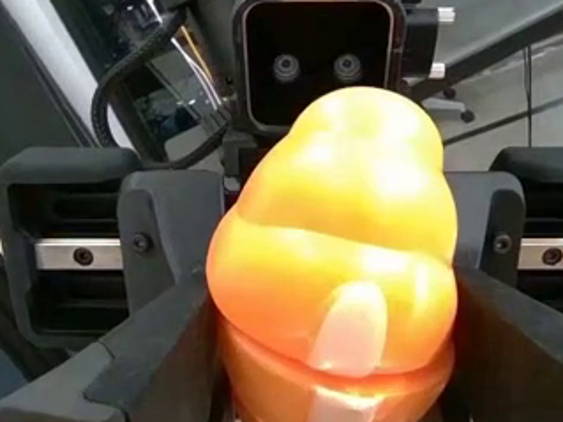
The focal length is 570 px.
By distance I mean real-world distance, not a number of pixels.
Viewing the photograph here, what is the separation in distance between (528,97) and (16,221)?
9.857 feet

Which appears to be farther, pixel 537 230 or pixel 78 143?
pixel 78 143

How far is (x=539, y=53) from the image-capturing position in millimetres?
3328

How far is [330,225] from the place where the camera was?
8.5 cm

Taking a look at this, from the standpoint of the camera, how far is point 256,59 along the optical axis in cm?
16.7

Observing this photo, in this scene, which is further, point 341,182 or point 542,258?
point 542,258

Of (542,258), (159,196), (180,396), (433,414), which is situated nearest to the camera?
(180,396)

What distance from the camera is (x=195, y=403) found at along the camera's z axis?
0.086 m

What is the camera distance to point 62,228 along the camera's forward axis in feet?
0.576

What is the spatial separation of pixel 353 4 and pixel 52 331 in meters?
0.136

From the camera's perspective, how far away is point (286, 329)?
0.086 m

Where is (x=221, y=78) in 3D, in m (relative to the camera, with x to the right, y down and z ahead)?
(-0.024, -0.053, 0.229)

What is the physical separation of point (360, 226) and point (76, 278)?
0.123m

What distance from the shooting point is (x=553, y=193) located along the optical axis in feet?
0.554

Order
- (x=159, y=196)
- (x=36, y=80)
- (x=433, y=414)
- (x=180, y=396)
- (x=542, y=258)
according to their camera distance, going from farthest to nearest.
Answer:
(x=36, y=80) > (x=542, y=258) > (x=159, y=196) > (x=433, y=414) > (x=180, y=396)

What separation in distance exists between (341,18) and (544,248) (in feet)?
0.291

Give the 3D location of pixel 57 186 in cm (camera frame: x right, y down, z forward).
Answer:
(-6.5, -0.7, 16.6)

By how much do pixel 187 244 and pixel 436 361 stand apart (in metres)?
0.070

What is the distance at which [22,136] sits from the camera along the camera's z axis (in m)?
3.006

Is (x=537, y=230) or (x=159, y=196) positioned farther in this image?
(x=537, y=230)

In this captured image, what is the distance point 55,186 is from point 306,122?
0.100m

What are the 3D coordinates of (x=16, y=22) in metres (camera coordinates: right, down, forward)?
(-1.449, -1.035, 3.095)

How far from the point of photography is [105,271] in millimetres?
177
